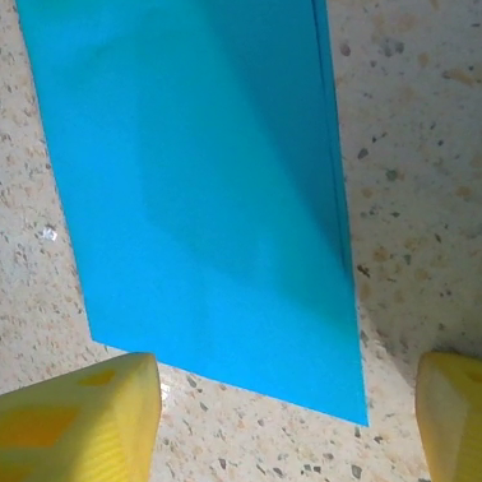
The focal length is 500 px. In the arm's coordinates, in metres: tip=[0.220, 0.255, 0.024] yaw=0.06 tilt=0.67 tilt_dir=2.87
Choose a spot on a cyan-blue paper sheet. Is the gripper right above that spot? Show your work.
Cyan-blue paper sheet: pixel (171, 5)
Where the gripper would land: (329, 342)
Gap right in the image ≈ -0.039 m
Gap up in the image ≈ 0.068 m
Image right, in the arm's axes = (cos(yaw), sin(yaw)) = (cos(0.06), sin(0.06)) = (0.998, 0.060)
Image up, in the arm's axes = (-sin(yaw), cos(yaw)) = (-0.060, 0.998)
Move = gap right * image right + gap up * image up = -0.039 * (0.998, 0.060) + 0.068 * (-0.060, 0.998) = (-0.043, 0.066) m
New position = tip + move = (0.220, 0.255) + (-0.043, 0.066) = (0.177, 0.321) m
Length of the move = sqrt((-0.043)^2 + 0.066^2) = 0.079 m
Lined up (within 0.02 m)? 0.079 >= 0.02, so no
